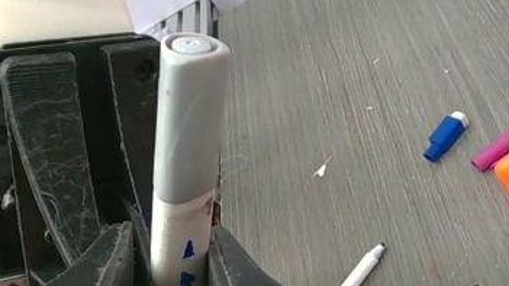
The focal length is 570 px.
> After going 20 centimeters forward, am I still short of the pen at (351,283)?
Nope.
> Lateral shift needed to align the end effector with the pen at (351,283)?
Right 12.4 centimeters.
